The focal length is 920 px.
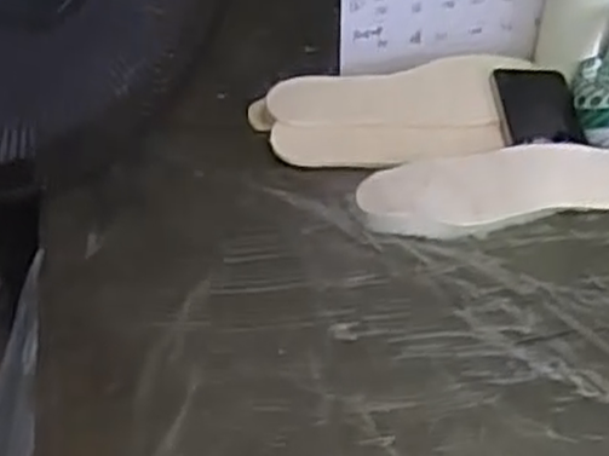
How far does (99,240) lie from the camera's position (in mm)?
704

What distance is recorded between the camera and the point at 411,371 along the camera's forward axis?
0.623m

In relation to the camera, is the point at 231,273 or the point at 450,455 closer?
the point at 450,455

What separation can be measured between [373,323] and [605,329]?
0.557 feet

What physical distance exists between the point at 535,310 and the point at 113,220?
331 millimetres

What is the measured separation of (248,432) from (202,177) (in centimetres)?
29.2

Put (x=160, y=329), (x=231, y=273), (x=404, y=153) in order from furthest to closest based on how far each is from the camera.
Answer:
(x=404, y=153) → (x=231, y=273) → (x=160, y=329)

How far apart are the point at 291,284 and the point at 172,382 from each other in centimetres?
14.1

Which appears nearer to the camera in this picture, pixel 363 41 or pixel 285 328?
pixel 285 328

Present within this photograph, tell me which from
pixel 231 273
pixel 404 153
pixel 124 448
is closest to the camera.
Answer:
pixel 124 448

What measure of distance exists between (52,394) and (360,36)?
1.575 feet

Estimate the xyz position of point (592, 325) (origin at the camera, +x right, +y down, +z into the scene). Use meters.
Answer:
(0.210, 0.072, 0.664)

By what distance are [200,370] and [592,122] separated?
460 millimetres

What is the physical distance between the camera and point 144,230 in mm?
709

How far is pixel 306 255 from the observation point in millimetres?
727

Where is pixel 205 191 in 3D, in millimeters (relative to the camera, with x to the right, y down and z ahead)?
(-85, -31, 795)

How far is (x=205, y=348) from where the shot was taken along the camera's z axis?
2.075 ft

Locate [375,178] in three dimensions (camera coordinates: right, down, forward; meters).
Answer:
(0.061, -0.043, 0.788)

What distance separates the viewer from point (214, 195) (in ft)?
2.598

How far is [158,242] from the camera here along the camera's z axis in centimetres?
68.8

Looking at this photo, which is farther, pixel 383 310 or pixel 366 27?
pixel 366 27

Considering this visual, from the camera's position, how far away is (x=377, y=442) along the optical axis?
0.569 m

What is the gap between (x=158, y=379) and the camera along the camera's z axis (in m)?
0.602
